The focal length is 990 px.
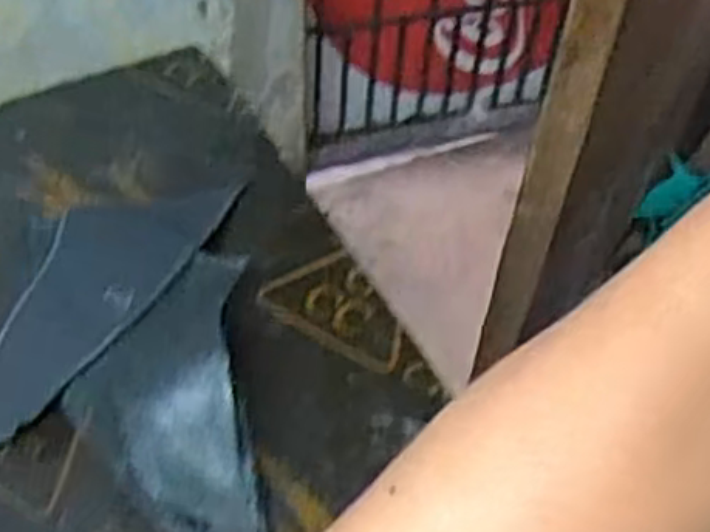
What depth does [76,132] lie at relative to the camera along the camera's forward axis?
56.1 centimetres

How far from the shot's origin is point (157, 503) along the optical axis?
40.1cm

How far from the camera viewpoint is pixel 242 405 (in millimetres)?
423

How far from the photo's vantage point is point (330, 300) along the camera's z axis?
493mm

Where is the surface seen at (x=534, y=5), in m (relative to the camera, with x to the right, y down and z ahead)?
(0.292, -0.425, 1.630)

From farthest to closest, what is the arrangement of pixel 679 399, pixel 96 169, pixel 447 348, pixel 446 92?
pixel 446 92 → pixel 447 348 → pixel 96 169 → pixel 679 399

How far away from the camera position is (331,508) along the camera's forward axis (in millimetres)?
424

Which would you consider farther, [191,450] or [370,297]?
[370,297]

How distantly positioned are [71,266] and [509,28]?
1.305 metres

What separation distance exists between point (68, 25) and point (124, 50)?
0.233 feet

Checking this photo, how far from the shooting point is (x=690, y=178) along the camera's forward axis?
1.476 meters

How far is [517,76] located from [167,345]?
54.69 inches

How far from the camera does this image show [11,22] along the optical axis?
1.047m

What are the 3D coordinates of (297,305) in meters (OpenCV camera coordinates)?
(-0.028, 0.020, 0.490)

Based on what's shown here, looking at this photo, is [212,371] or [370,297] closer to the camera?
[212,371]

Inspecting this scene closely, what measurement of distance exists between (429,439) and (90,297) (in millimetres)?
220

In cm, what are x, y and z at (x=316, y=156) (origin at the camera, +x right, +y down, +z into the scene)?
(-6.8, -19.0, 173.0)

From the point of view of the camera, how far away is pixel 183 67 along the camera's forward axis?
0.608 m

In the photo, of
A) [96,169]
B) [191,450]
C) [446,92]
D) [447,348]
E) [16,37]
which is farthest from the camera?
[446,92]

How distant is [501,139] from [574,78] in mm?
768

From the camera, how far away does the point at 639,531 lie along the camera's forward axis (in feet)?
0.889

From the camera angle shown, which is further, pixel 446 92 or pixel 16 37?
pixel 446 92

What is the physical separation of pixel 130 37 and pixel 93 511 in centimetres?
80.0
